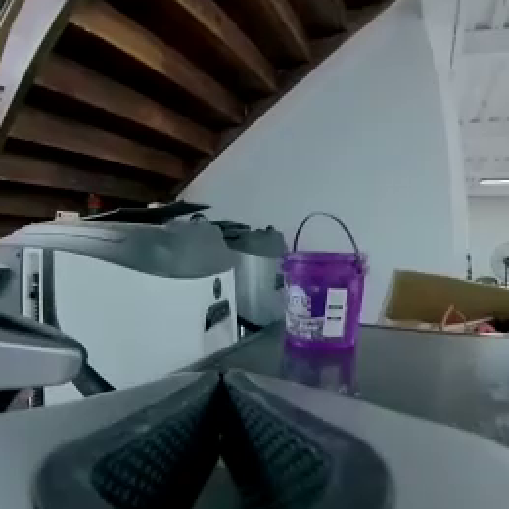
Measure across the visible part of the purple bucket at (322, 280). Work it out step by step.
True span ≈ 13.8 cm
Edge pixels: (284, 281), (363, 281)
Span in the image = 363 - 284 = 79 px
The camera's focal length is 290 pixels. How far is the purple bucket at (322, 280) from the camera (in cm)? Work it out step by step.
Distance from the camera = focal length * true span / span in the image = 290 * 13.8 / 79 = 50.7 cm
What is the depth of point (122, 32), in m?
1.007
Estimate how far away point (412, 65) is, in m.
1.379
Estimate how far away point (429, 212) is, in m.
1.370
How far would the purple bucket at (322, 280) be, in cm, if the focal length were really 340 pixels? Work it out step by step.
Distance from the camera = focal length * true span / span in the image = 340 * 13.8 / 79 = 59.4 cm
